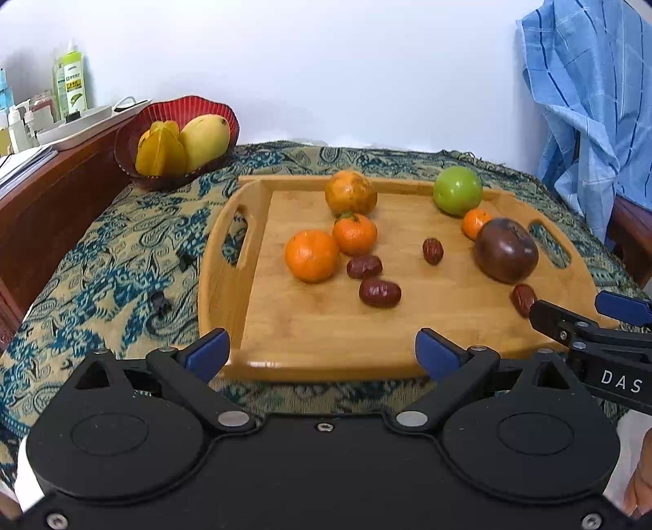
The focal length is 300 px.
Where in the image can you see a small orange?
[474, 221]

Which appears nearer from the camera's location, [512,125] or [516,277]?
[516,277]

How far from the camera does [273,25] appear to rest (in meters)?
0.494

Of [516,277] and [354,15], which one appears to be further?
[354,15]

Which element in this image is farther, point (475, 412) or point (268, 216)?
point (268, 216)

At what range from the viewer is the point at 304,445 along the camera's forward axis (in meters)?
0.053

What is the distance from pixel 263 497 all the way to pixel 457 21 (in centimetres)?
77.8

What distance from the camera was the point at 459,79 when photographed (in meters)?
0.565

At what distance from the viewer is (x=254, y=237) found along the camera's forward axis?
279 millimetres

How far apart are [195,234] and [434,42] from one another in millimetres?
624

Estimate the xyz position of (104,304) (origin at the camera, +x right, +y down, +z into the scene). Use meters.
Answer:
(-0.201, 0.044, 0.223)

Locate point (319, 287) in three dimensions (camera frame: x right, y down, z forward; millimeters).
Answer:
(-4, 24, 241)

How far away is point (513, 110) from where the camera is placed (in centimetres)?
59.7

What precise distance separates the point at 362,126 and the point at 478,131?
0.296m

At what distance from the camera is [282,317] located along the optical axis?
0.707ft

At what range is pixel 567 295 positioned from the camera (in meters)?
0.232

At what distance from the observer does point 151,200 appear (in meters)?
0.389

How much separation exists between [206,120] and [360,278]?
0.333 metres
